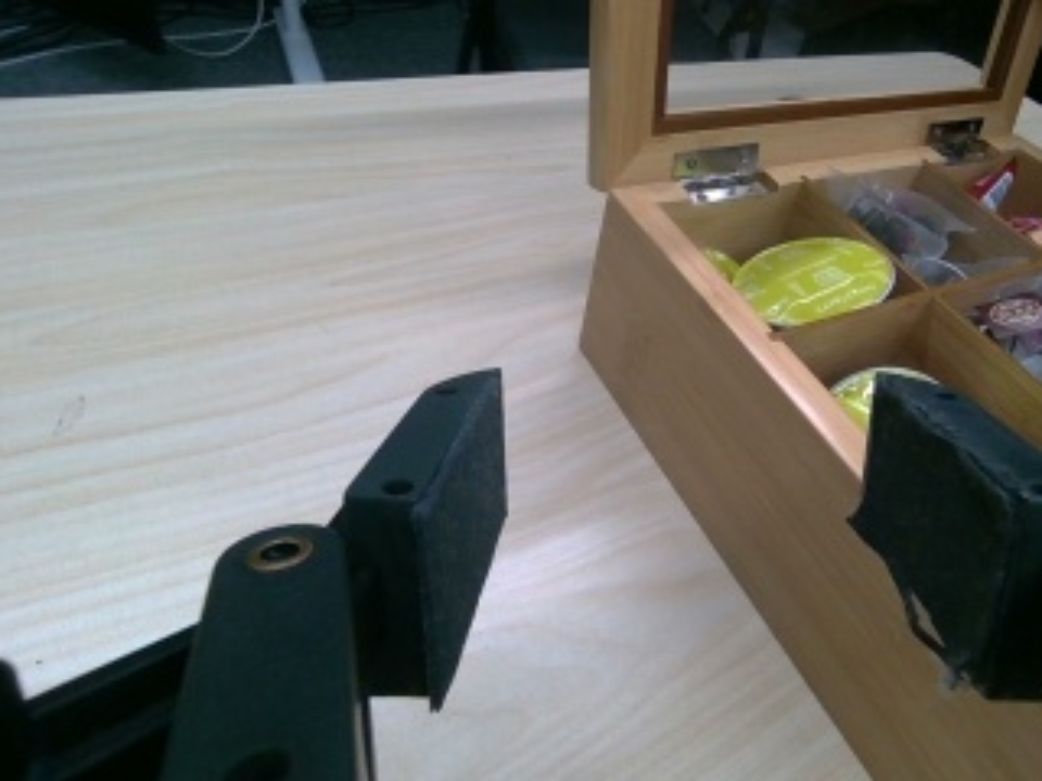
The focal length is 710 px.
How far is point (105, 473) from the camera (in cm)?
21.5
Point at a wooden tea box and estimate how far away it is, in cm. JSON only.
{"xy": [718, 379], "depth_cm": 21.0}
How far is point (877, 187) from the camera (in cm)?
28.4
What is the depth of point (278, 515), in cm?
21.6
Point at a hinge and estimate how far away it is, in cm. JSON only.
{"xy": [718, 170], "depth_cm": 25.9}
